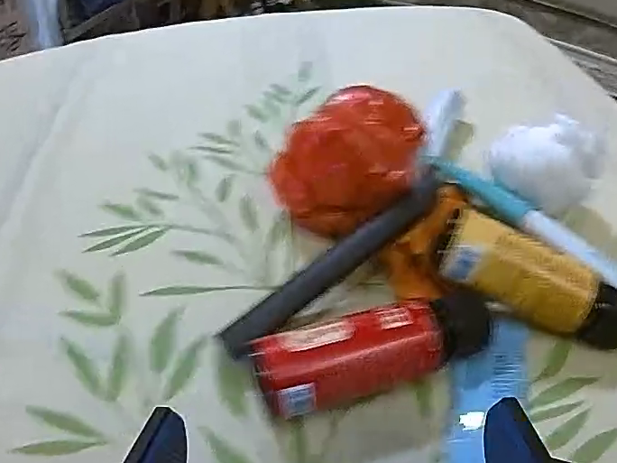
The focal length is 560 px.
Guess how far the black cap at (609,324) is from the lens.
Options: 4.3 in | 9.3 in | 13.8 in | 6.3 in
6.3 in
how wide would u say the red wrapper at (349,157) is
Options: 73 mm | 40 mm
40 mm
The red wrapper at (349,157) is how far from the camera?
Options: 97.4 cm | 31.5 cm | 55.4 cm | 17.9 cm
17.9 cm
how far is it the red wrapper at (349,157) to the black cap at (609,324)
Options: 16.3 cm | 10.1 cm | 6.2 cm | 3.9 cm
10.1 cm
